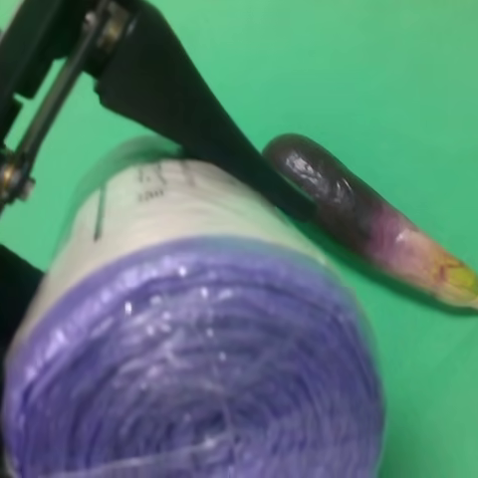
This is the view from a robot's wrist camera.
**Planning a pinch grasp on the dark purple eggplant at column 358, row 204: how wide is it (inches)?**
1.3in

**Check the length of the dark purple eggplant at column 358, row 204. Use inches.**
6.3in

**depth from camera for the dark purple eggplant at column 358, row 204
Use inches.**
14.1in

